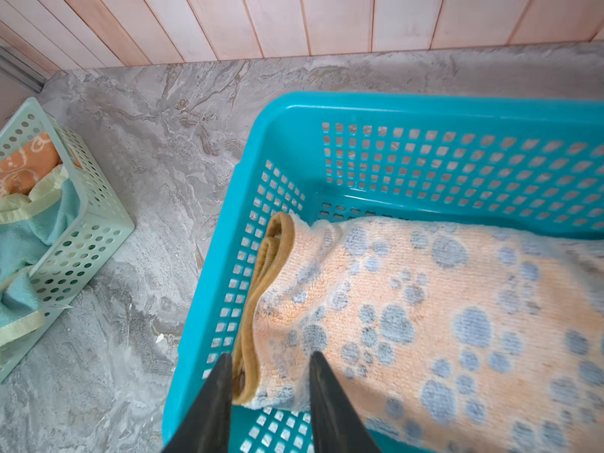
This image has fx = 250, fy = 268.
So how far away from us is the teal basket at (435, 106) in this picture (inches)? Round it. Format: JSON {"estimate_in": 6}
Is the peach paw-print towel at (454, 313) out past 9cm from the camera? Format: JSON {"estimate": true}
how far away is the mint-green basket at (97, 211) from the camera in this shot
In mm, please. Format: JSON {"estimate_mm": 271}
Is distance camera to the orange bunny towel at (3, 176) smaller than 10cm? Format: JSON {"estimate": false}
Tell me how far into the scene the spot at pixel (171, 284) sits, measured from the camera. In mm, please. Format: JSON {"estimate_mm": 299}
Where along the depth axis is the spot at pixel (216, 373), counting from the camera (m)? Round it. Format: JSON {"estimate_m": 0.08}
